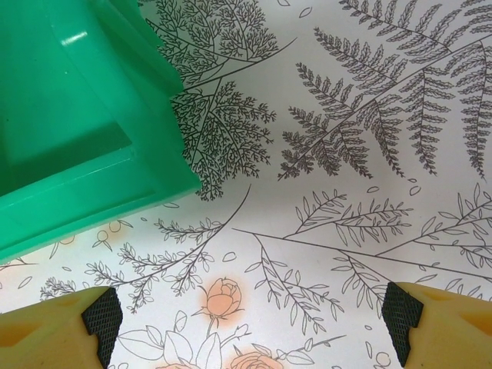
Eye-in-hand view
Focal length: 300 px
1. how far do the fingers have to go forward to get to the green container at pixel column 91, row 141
Approx. 0.085 m.
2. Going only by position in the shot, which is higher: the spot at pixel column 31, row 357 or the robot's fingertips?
The robot's fingertips.
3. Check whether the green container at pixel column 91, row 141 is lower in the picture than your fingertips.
No.
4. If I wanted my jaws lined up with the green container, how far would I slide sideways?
Left 0.084 m.
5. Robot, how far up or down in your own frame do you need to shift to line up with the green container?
Up 0.025 m.
